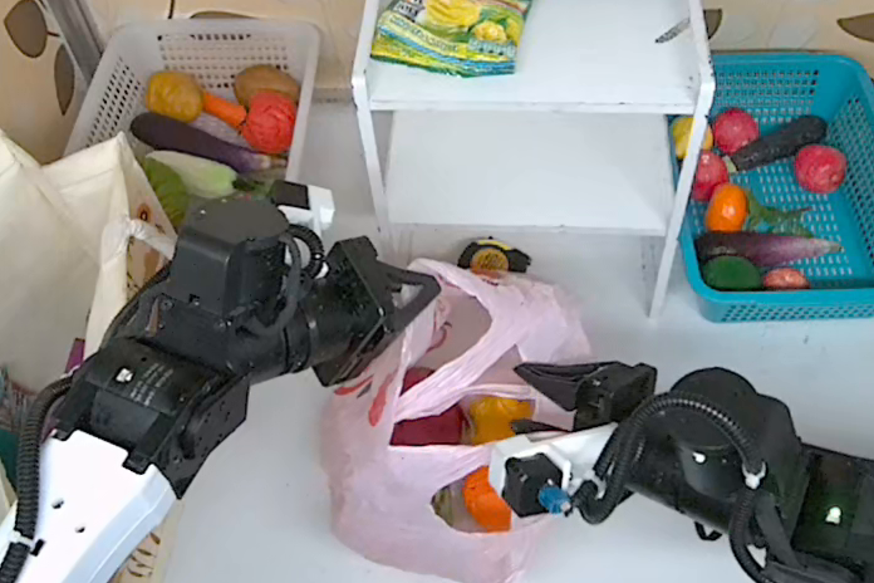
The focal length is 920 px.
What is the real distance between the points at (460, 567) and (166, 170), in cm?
58.3
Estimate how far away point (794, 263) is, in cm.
105.9
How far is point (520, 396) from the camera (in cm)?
72.5
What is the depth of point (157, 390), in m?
0.505
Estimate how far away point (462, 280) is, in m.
0.728
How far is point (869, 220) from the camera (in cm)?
104.4
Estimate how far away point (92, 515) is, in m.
0.462
